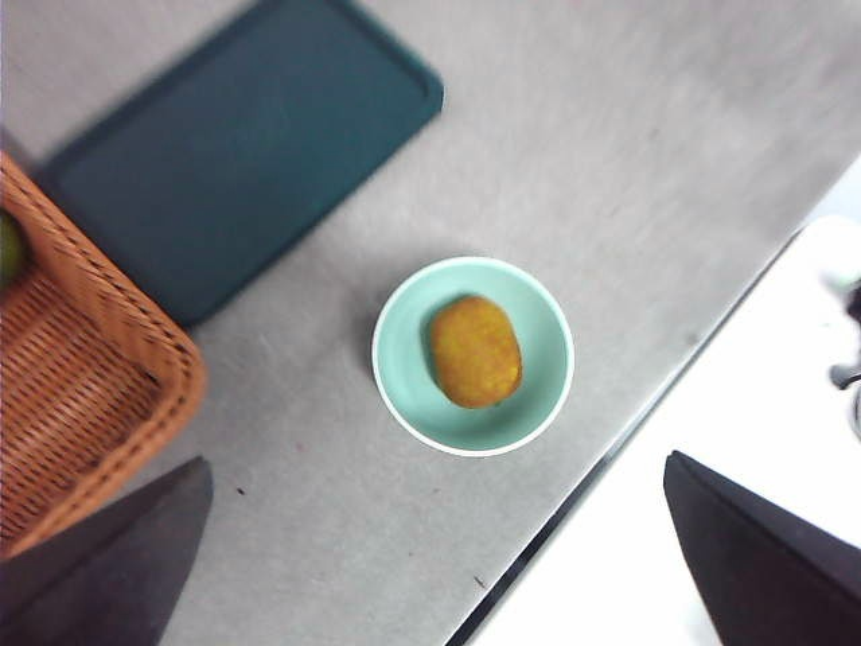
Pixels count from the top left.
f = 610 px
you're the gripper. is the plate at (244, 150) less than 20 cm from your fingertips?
no

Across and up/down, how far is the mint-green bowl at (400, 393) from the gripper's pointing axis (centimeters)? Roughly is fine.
The sideways and vertical offset from the gripper's axis to the mint-green bowl at (400, 393) is 3 cm left and 11 cm down.

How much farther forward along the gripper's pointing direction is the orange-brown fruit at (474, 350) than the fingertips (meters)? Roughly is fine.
Depth-wise, along the approach, the orange-brown fruit at (474, 350) lies in front of the fingers by 0.24 m.

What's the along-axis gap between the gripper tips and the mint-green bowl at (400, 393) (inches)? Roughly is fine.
The mint-green bowl at (400, 393) lies ahead of the gripper tips, along the gripper axis, by 10 in.

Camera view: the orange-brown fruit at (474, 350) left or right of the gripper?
Relative to the gripper, the orange-brown fruit at (474, 350) is on the right.

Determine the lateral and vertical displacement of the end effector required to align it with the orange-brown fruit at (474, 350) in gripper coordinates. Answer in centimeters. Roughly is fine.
The in-plane displacement from the gripper axis to the orange-brown fruit at (474, 350) amounts to 2 cm right and 8 cm down.

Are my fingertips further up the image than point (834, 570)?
Yes.

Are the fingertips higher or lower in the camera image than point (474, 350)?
The fingertips are lower in the camera image.

